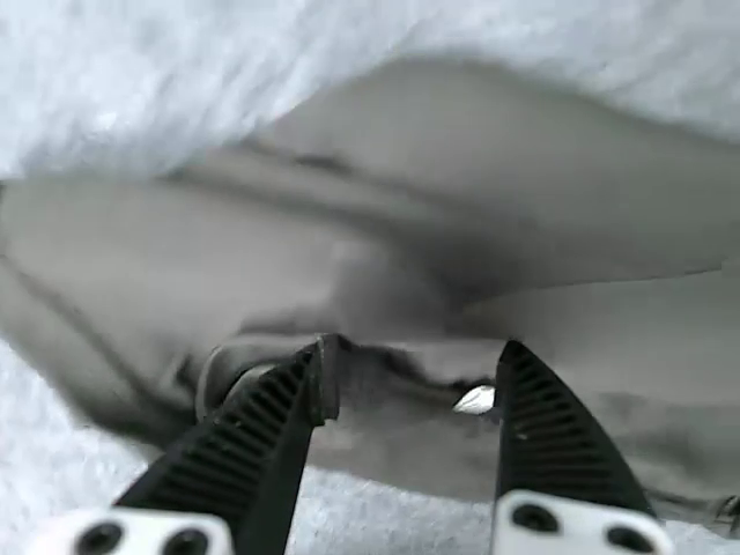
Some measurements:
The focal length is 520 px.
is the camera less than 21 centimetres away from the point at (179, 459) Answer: yes
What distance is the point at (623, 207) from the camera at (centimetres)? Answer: 13.9 centimetres
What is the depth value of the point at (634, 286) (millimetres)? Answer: 149 millimetres
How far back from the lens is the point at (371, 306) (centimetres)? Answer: 15.1 centimetres
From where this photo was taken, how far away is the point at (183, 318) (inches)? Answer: 6.1 inches
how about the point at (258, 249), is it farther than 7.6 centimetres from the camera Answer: yes
